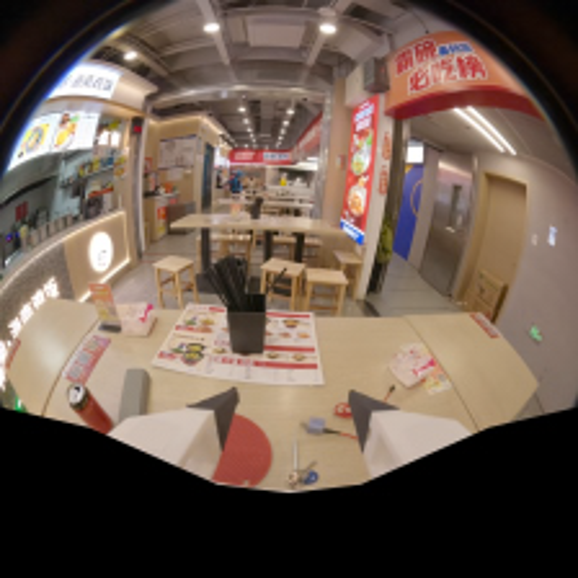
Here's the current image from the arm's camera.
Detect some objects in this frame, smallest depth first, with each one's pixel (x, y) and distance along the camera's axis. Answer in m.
- keys: [298, 476]; 0.273 m
- red round mat: [246, 460]; 0.296 m
- paper menu placemat: [199, 341]; 0.557 m
- wooden stool: [313, 277]; 1.753 m
- wooden stool: [171, 264]; 1.802 m
- red illuminated sign: [362, 150]; 1.965 m
- wooden stool: [349, 264]; 2.449 m
- wooden stool: [310, 256]; 2.984 m
- red illuminated sign: [238, 156]; 5.755 m

